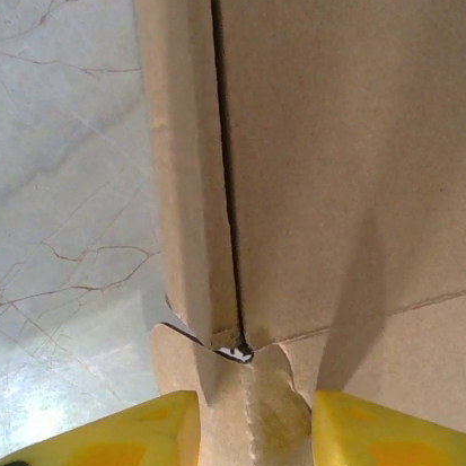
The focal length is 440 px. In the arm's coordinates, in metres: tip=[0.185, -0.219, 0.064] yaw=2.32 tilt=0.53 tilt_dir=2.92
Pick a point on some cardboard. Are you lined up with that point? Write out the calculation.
Cardboard: at (387, 160)
Spot straight below the gripper: (255, 415)
Offset right in the image: about 0.028 m
Offset up in the image: about 0.052 m
Image right, in the arm's axes = (cos(yaw), sin(yaw)) = (cos(2.32), sin(2.32)) = (-0.681, 0.732)
Image up, in the arm's axes = (-sin(yaw), cos(yaw)) = (-0.732, -0.681)
Move = offset right * image right + offset up * image up = 0.028 * (-0.681, 0.732) + 0.052 * (-0.732, -0.681) = (-0.057, -0.015) m
New position = tip + move = (0.185, -0.219) + (-0.057, -0.015) = (0.128, -0.234) m
Length of the move = sqrt((-0.057)^2 + (-0.015)^2) = 0.059 m
Lined up (within 0.02 m)? 0.059 >= 0.02, so no
